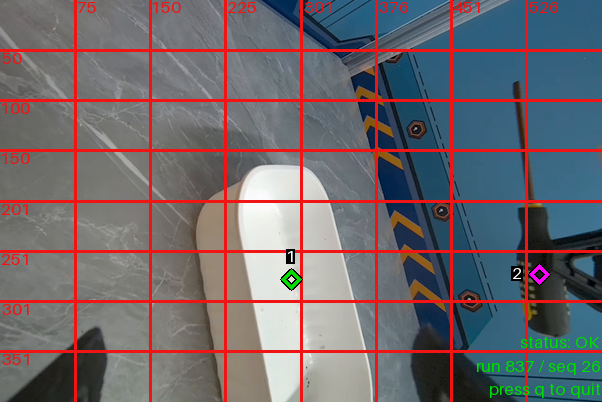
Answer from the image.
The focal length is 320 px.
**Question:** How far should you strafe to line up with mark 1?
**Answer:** right: 3.6 centimetres

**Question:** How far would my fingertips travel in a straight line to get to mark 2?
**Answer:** 26.9 centimetres

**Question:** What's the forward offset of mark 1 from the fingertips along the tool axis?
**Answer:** 21.5 centimetres

